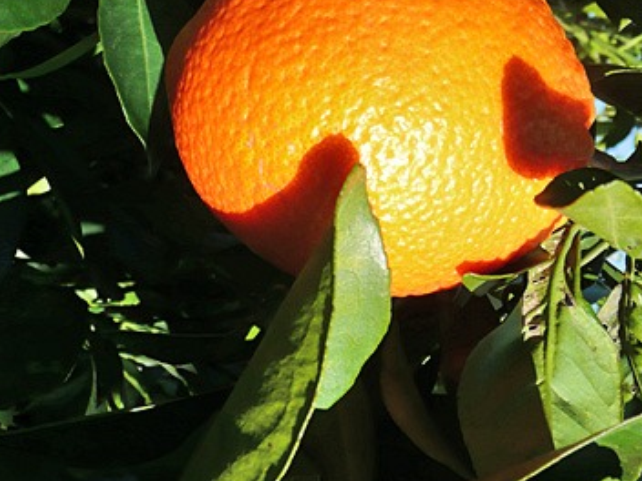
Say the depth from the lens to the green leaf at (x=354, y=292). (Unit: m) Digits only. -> 0.31
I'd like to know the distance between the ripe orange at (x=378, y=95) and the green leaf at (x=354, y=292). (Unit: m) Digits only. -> 0.05
